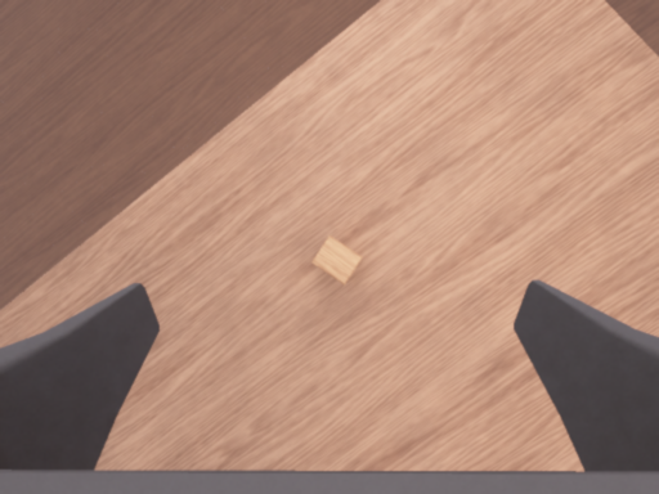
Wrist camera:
What is the distance between the camera and the block located at (337, 260)? I need it in metres.
Answer:
0.296 meters
What is the distance between the camera and the spot at pixel (246, 37)? I need it in metres.
Answer:
1.256 meters
What is the distance between the camera and the spot at pixel (225, 220)? I need it in metres.
Answer:
0.356 meters
What is the distance between the camera and the spot at pixel (453, 64)? I need it in metres.
Answer:
0.336 meters
What is the distance between the camera and the spot at pixel (604, 246)? I need it in metres.
Answer:
0.313 meters
